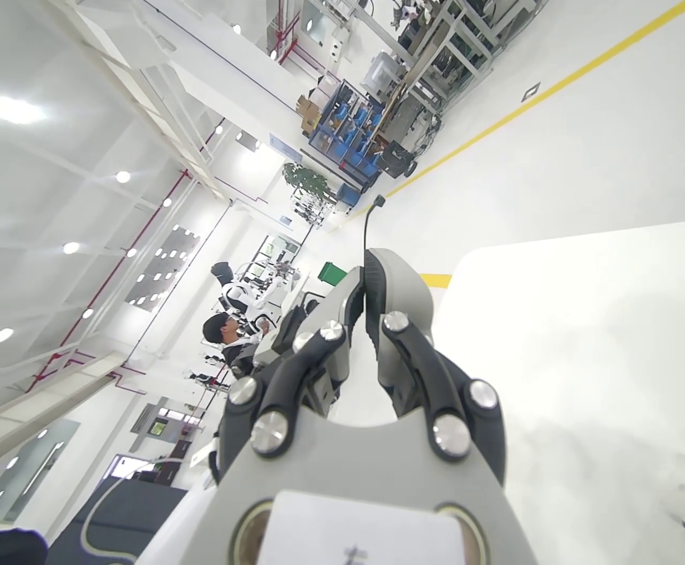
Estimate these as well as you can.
Compared with the point at <591, 148>, the point at <362, 153> is farther from the lens by 3.17 m.
The camera's distance to the point at <199, 426> comes out to 5.02 m.
Looking at the point at <105, 407> and the point at <238, 104>, the one further back is the point at <105, 407>.
Depth-wise, of the point at <284, 222> and the point at <113, 127>, the nearer is the point at <113, 127>.
The 3D distance between the point at <105, 407> and the point at <362, 153> comes to 7.22 m.
